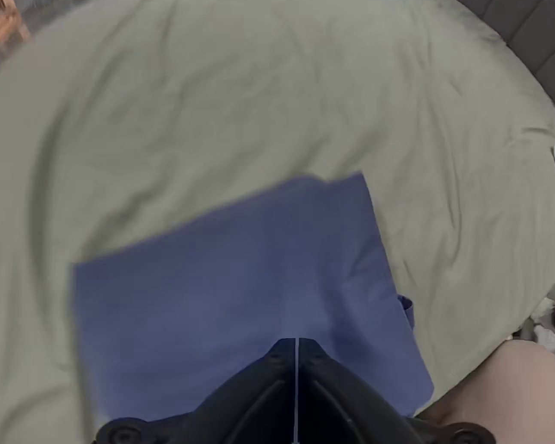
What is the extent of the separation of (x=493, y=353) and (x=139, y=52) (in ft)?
1.95

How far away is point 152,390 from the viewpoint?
0.475ft

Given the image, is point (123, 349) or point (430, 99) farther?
point (430, 99)

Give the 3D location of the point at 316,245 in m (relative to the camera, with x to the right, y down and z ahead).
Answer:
(0.029, 0.017, 0.175)

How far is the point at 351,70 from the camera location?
0.830 feet

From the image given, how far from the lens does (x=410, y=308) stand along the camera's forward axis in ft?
0.54

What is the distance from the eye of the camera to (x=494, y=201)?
0.20 metres

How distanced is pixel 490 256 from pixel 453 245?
0.06 m

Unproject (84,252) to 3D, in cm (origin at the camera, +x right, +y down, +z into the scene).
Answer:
(-17.2, 2.4, 17.2)

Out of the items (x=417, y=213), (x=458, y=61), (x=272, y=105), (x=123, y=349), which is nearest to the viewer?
(x=123, y=349)

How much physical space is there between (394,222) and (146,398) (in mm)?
249

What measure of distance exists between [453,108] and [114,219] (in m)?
0.40

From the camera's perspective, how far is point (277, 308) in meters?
0.17

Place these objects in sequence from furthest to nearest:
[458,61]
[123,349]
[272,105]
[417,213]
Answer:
[458,61] → [272,105] → [417,213] → [123,349]

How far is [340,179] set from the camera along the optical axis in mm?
199

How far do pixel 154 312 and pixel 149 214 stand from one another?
0.08m

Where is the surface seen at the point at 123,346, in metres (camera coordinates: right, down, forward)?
(-0.126, 0.096, 0.154)

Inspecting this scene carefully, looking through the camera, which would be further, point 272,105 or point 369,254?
point 272,105

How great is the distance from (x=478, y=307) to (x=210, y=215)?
258 mm

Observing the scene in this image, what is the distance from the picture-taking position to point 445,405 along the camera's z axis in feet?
0.54

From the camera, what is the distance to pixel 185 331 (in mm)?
162

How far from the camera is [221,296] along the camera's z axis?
0.553 ft

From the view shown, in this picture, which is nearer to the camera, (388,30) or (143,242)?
(143,242)
